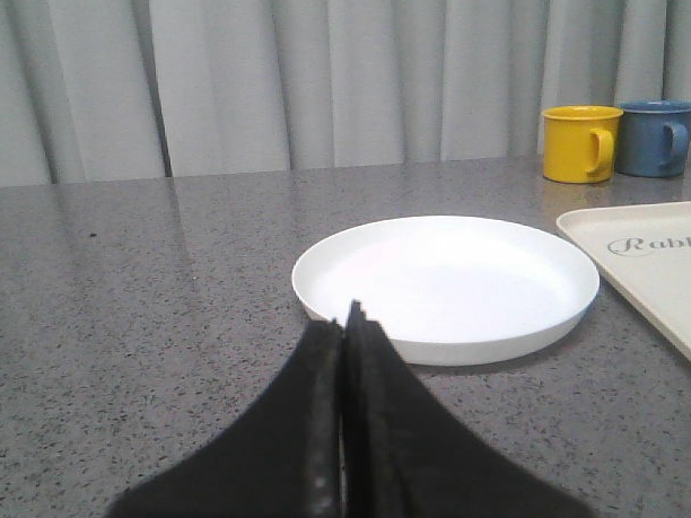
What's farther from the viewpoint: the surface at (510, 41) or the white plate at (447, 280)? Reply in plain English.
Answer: Comparing how far the surface at (510, 41) and the white plate at (447, 280) are from the camera, the farther is the surface at (510, 41).
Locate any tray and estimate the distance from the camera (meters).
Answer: (662, 271), 0.360 m
